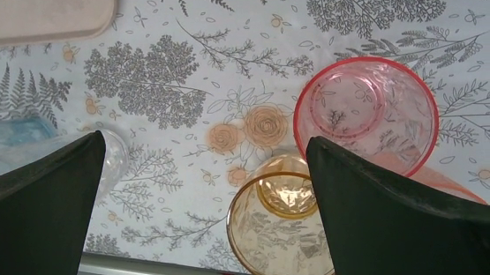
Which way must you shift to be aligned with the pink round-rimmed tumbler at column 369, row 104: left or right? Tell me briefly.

Right, I think.

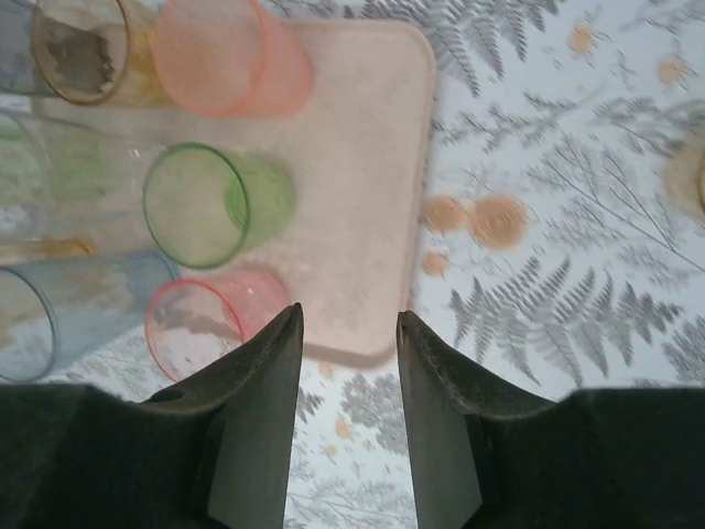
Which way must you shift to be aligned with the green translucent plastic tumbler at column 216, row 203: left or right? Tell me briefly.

Left, I think.

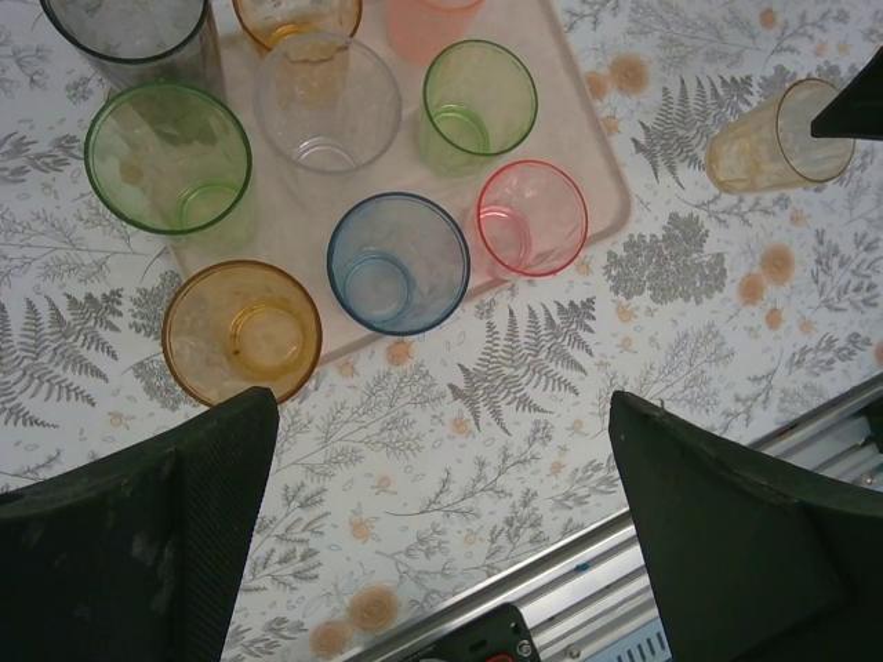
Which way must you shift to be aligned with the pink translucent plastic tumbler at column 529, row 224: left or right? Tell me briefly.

Right, I think.

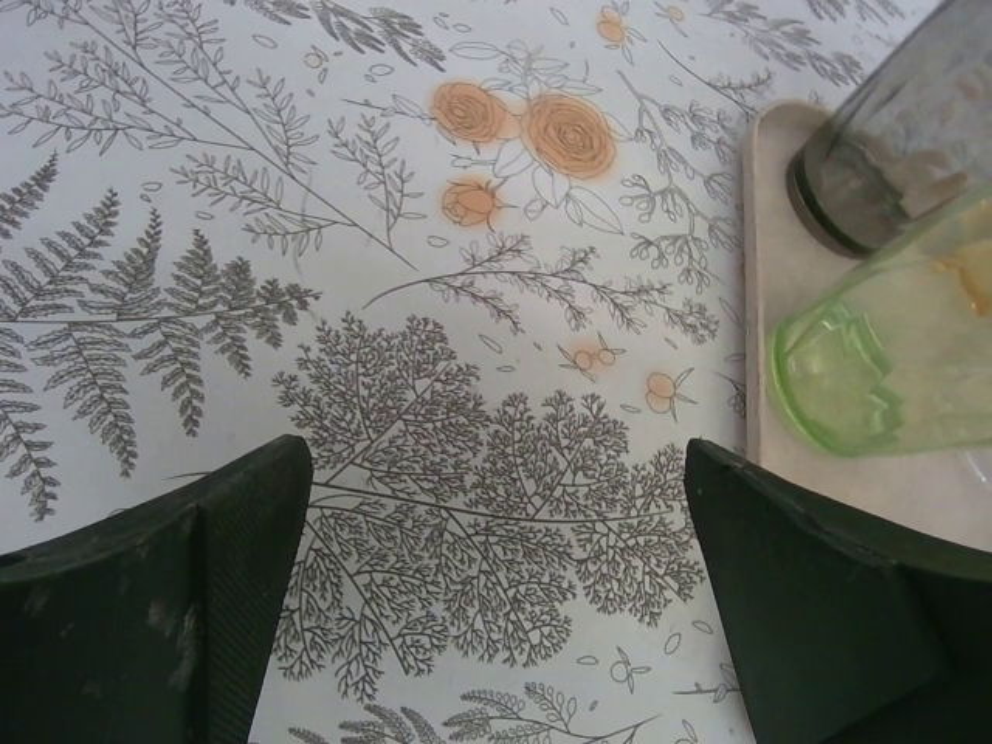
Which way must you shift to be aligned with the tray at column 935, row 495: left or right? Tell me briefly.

Right, I think.

